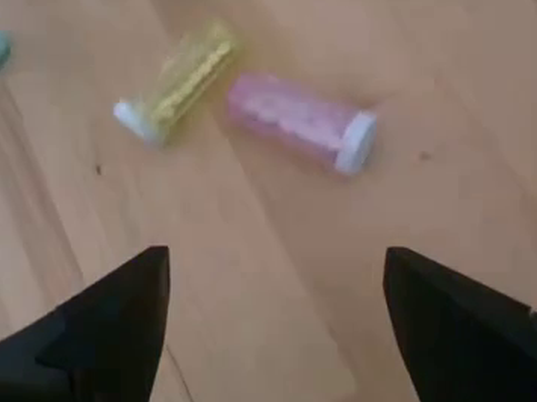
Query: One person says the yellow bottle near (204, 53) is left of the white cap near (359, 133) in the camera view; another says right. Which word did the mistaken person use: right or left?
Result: Right
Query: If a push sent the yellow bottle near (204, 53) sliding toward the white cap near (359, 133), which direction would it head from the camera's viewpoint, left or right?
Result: Right
